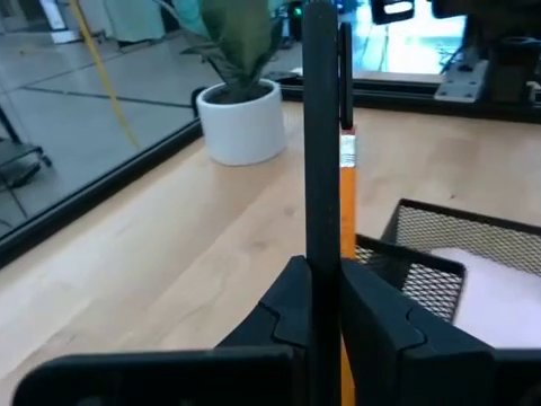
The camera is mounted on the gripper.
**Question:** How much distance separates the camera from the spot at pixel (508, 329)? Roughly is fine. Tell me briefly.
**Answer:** Looking through the camera, the spot at pixel (508, 329) is about 0.19 meters away.

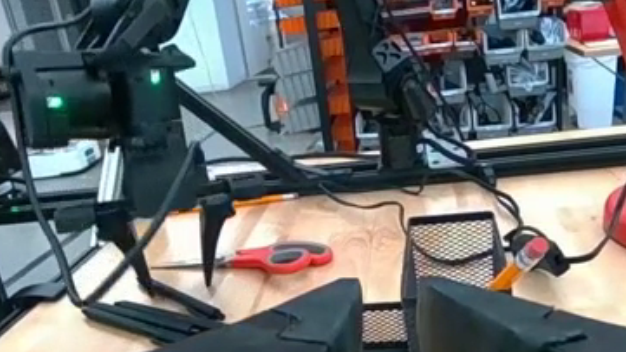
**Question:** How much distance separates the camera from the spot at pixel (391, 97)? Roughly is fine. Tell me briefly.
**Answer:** Looking through the camera, the spot at pixel (391, 97) is about 0.67 meters away.

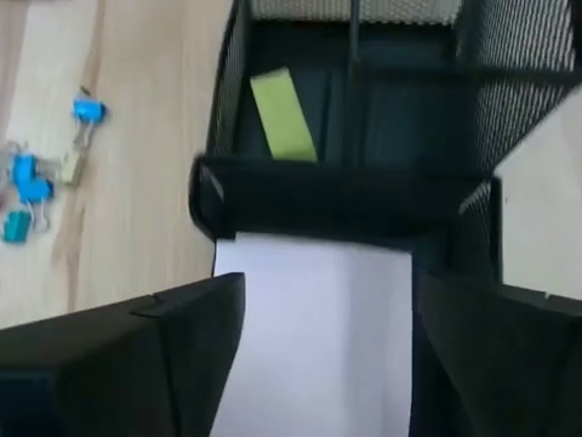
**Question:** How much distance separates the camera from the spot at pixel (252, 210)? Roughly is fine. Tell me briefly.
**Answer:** Looking through the camera, the spot at pixel (252, 210) is about 0.17 meters away.

